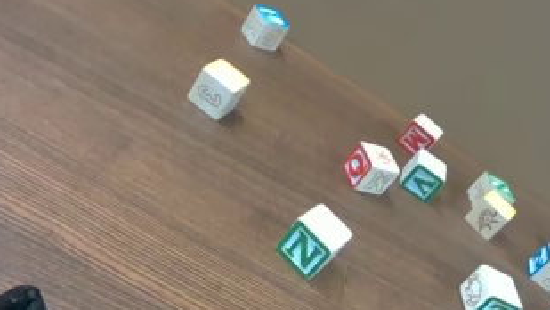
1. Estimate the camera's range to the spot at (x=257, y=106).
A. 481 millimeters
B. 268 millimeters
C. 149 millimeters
A
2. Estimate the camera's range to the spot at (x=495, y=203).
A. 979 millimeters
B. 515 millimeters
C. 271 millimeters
B
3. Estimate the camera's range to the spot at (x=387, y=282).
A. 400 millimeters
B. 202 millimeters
A
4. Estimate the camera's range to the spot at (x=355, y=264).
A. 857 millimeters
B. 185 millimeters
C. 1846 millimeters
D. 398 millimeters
D
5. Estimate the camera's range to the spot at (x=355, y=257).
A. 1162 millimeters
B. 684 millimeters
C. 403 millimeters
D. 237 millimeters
C
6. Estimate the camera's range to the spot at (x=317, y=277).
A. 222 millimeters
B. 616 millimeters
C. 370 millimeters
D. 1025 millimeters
C
